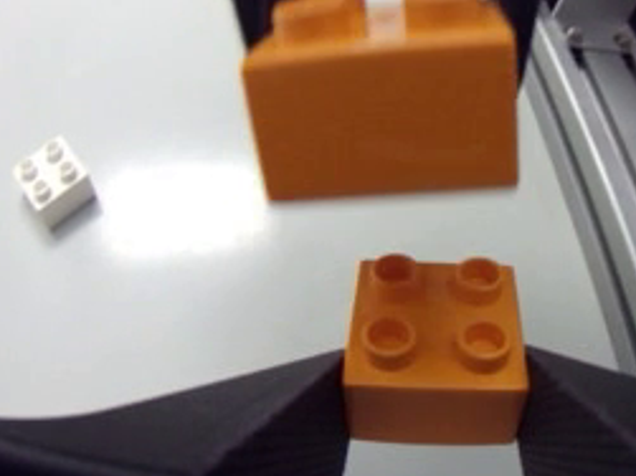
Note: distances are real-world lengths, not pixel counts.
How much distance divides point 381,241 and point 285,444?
0.216 m

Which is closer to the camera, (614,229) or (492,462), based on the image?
(492,462)

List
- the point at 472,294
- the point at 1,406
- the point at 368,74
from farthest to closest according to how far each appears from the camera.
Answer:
the point at 1,406 > the point at 472,294 > the point at 368,74

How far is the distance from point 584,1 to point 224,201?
242 millimetres

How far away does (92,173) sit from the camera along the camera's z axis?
0.284 m

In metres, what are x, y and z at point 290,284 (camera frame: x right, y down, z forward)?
(-0.013, 0.022, 0.266)

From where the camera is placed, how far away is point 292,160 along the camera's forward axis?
0.067 meters

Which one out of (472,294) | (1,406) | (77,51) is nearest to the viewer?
(472,294)

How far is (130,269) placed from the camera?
0.262m

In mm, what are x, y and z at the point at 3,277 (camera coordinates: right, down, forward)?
(-156, 21, 253)

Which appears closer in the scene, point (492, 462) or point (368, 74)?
point (368, 74)

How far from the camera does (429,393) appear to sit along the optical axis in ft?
0.321

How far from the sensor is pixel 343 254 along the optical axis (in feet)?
0.903

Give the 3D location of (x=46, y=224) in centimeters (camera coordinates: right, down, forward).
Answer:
(-13.4, -0.5, 26.0)

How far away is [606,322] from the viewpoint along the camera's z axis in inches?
10.49

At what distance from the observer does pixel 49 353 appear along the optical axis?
0.785ft

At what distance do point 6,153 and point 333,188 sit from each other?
0.283 meters

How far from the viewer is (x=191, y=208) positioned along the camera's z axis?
28.0 cm

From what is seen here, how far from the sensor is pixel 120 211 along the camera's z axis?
0.903 feet

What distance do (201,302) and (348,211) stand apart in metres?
0.086

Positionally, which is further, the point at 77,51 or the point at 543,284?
the point at 77,51

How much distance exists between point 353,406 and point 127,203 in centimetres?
20.9

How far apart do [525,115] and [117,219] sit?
0.792 ft
